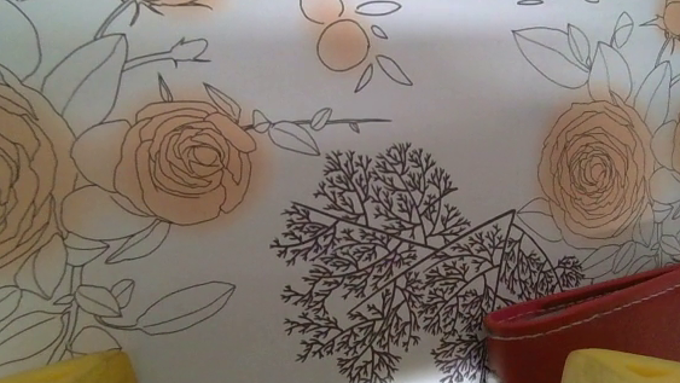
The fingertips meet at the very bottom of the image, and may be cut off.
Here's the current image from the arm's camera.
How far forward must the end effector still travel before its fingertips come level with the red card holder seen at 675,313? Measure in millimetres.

23 millimetres.

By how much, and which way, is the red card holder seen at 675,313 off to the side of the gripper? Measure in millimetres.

Right: 78 millimetres.

